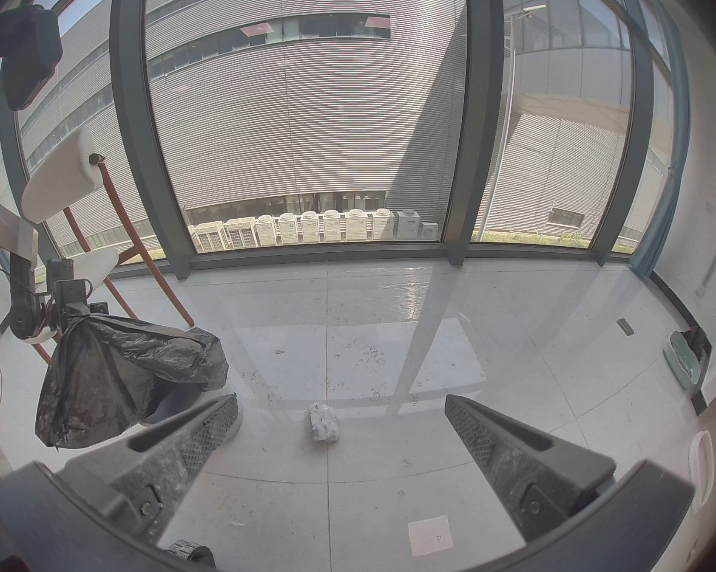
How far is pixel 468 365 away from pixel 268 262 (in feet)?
3.191

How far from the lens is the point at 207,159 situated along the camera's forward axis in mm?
771

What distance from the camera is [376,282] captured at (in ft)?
3.105

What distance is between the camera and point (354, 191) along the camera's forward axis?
0.962 meters

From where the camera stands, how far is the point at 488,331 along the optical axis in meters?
0.739

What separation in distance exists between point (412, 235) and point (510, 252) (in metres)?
0.594

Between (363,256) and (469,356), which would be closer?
(469,356)

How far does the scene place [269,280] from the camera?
946mm

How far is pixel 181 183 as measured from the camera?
0.805 metres

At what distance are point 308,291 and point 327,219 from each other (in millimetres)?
375

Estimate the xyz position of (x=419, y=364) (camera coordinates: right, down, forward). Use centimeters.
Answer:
(19.3, 24.1, 64.5)

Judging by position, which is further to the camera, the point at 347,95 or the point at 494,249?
the point at 494,249

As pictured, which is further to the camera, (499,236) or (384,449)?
(499,236)

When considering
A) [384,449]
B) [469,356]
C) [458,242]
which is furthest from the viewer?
[458,242]

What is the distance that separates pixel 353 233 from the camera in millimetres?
1084

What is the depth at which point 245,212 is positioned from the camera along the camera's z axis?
0.955 metres

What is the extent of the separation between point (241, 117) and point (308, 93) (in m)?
0.291

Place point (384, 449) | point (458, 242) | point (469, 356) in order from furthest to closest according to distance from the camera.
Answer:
point (458, 242), point (469, 356), point (384, 449)

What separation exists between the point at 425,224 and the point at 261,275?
2.809 ft

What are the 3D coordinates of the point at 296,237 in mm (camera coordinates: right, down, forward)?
(-306, -248, 1065)

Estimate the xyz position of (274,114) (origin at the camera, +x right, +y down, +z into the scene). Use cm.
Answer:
(-32.7, -69.8, 71.4)

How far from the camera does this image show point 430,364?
2.113 ft

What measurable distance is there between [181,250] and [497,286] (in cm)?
157.6
